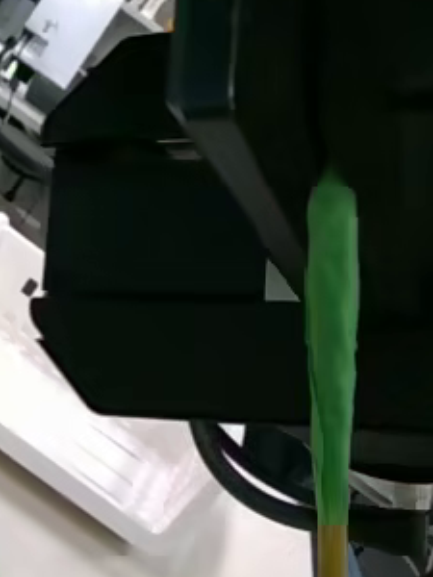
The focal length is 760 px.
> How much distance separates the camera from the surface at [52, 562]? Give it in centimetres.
58.6 centimetres
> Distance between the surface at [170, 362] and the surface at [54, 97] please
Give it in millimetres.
3134 millimetres
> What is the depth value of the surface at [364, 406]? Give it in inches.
4.4 inches
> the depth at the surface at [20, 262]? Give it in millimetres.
881 millimetres
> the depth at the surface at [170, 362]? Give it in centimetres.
12.3 centimetres
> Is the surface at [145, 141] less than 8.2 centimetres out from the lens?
no
